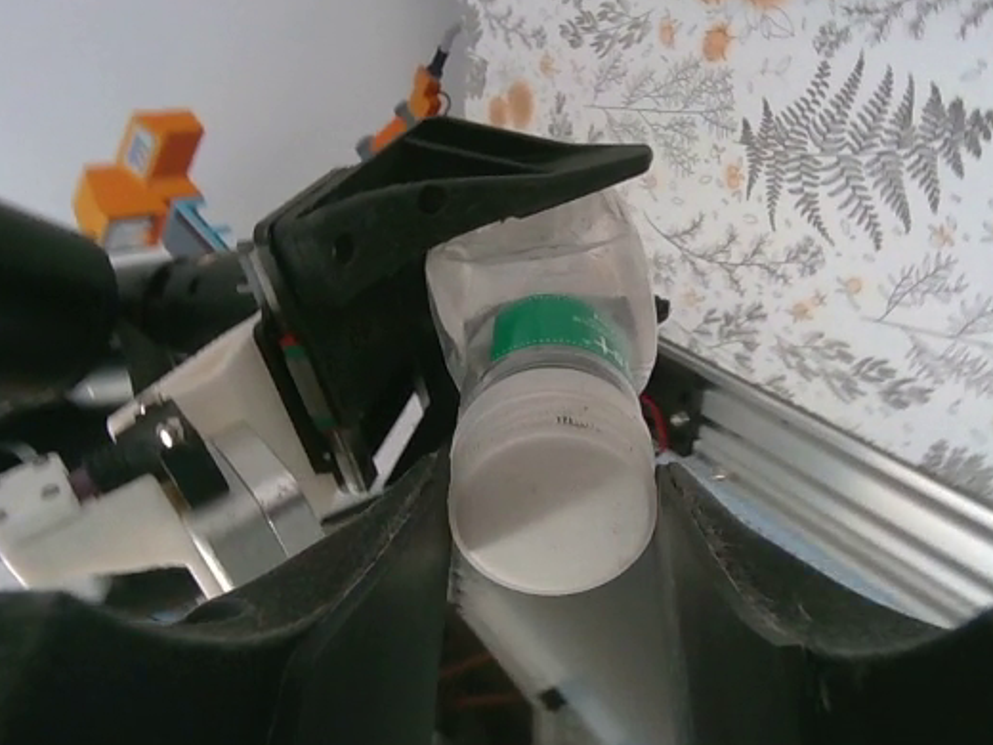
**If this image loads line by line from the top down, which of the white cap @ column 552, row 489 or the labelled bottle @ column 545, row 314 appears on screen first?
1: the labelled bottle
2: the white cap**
1: the labelled bottle

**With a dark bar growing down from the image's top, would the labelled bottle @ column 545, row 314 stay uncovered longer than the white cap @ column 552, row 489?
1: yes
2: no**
2: no

